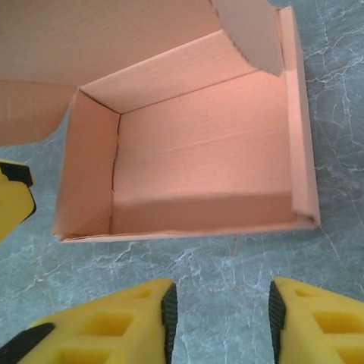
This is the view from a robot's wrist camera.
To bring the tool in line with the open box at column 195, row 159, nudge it left.
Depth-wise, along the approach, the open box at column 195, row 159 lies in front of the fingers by 10.5 centimetres.
